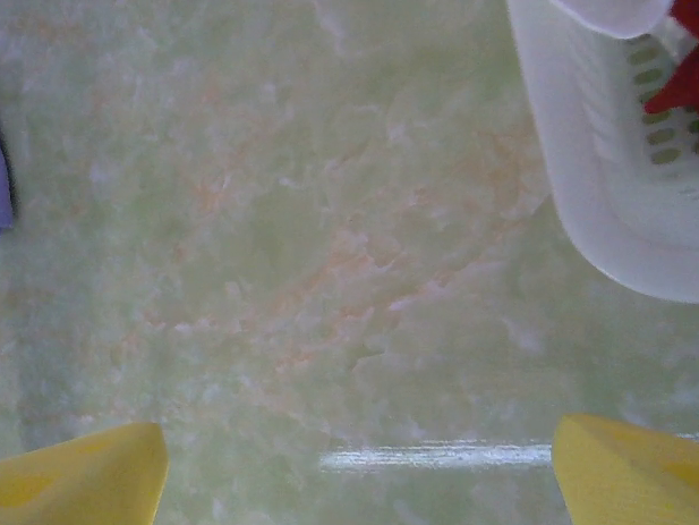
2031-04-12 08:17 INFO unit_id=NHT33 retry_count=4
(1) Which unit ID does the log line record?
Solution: The log line records the unit ID NHT33.
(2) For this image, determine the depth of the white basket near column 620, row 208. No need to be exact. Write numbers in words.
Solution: Fourteen centimetres
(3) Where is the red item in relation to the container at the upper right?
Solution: Inside the container
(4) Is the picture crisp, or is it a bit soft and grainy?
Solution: A bit soft and grainy
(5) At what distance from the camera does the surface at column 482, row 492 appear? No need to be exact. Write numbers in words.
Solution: Twenty-six centimetres
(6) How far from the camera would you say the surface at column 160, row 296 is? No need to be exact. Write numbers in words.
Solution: Thirty-five centimetres
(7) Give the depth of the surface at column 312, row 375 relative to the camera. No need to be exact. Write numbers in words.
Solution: Thirty centimetres
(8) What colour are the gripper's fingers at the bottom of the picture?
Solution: The gripper's fingers are yellow.
